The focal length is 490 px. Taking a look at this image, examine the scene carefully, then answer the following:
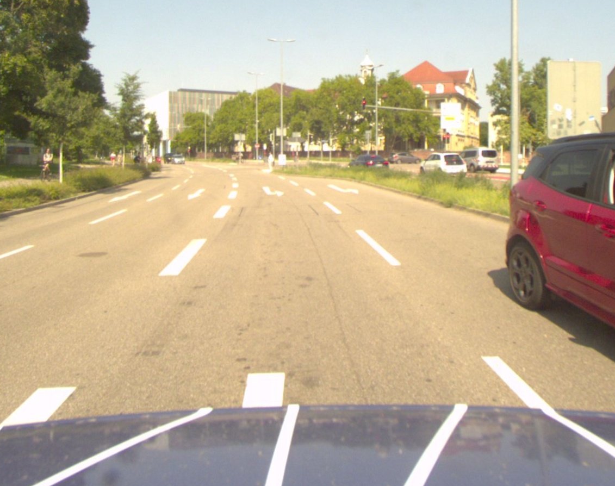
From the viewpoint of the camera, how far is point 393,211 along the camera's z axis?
45.0ft

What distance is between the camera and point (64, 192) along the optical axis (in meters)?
18.0

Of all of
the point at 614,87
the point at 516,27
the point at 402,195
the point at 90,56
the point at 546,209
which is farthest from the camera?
the point at 614,87

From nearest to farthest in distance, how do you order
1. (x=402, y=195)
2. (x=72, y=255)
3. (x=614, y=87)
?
(x=72, y=255) < (x=402, y=195) < (x=614, y=87)

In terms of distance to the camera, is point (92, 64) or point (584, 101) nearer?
point (584, 101)

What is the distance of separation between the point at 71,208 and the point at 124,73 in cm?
1650

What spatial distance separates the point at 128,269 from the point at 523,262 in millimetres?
5457

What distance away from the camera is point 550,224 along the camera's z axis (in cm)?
418

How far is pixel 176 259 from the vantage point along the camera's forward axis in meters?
8.15

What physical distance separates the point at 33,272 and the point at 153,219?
5.88 metres

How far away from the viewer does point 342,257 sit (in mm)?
7985

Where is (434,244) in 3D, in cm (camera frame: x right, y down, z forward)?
(219, -1, 885)

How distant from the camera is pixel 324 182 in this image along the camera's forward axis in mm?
25623

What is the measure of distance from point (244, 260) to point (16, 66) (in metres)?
22.4

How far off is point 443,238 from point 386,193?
976 cm

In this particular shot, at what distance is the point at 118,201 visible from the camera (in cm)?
1846

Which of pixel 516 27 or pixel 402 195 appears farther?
pixel 402 195

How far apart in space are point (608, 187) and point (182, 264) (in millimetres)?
5857

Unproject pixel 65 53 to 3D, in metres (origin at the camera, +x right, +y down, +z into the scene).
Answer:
(-14.48, -11.14, 27.47)

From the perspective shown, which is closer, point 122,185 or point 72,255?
point 72,255

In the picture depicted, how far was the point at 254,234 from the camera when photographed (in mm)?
10494

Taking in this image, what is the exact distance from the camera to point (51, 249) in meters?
9.32

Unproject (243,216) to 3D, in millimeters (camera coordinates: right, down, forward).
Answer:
(-1780, -767, 13443)
